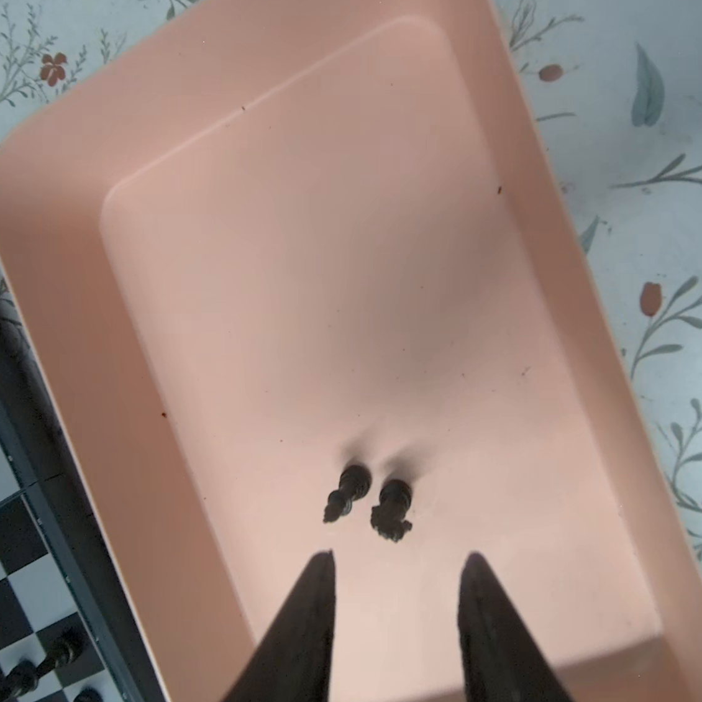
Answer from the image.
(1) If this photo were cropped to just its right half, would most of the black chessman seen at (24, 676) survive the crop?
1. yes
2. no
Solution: 2
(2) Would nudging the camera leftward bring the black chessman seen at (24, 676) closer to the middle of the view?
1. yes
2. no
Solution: 1
